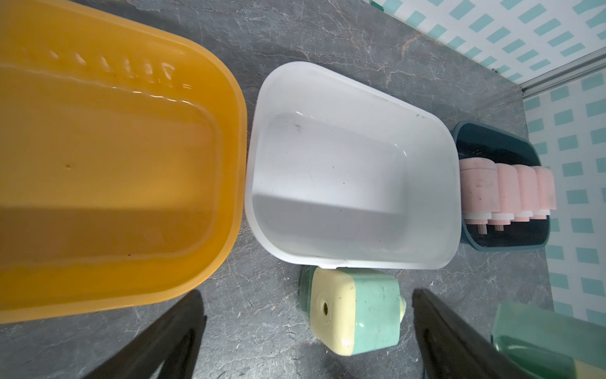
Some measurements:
Input: Could you estimate how far pixel x=68, y=339 is from the camera?
A. 75.0 centimeters B. 15.1 centimeters C. 25.7 centimeters D. 43.9 centimeters
Output: B
Input: Pick the nearer of pixel x=77, y=43 and pixel x=361, y=64.
A. pixel x=77, y=43 B. pixel x=361, y=64
Output: A
Input: What's the distance from my viewpoint to pixel x=94, y=263?
A. 54.5 centimeters B. 8.6 centimeters C. 15.9 centimeters D. 29.4 centimeters
Output: C
Input: Pixel x=497, y=23 or pixel x=354, y=72: which one is farther away from the camera?
A. pixel x=497, y=23 B. pixel x=354, y=72
Output: A
Input: dist pixel x=497, y=23 to pixel x=94, y=263?
A. 128.9 centimeters B. 66.7 centimeters C. 249.1 centimeters
Output: B
Input: Work out how far pixel x=320, y=224 is from the camera's viewpoint.
A. 4.9 centimeters B. 24.2 centimeters C. 8.4 centimeters D. 14.2 centimeters
Output: B
Input: Using depth, how far is pixel x=361, y=64 from pixel x=68, y=339?
A. 39.7 centimeters B. 18.7 centimeters C. 12.8 centimeters D. 27.2 centimeters
Output: A
Input: How far is pixel x=320, y=224 to pixel x=354, y=72?
A. 7.1 centimeters B. 20.6 centimeters C. 12.1 centimeters D. 35.0 centimeters
Output: B
